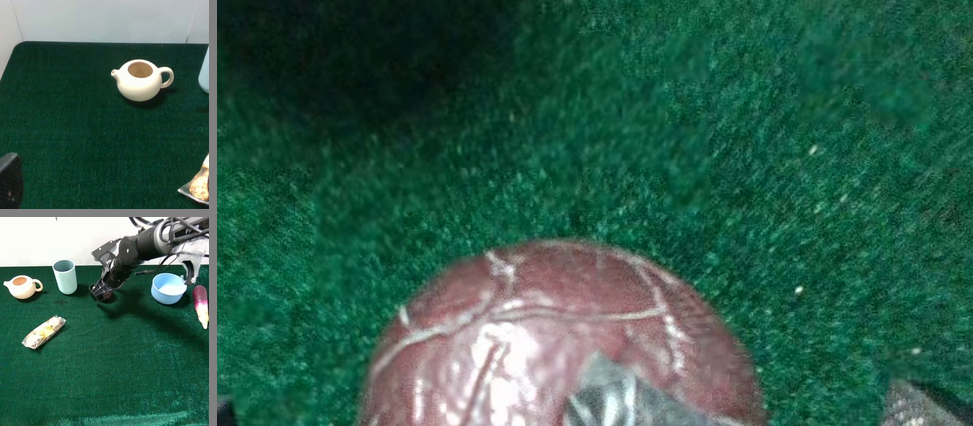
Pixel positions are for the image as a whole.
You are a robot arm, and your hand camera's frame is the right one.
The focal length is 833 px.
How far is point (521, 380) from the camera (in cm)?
10.7
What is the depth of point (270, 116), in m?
0.156
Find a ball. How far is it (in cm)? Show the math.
Position in the image: (507, 384)
Opposite edges: (363, 401), (762, 401)
Size in the image = 762 − 363 = 399 px
Actual size ≈ 5.6 cm
Distance = focal length × actual size / size in the image = 833 × 5.6 / 399 = 11.7 cm
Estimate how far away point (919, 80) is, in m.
0.168
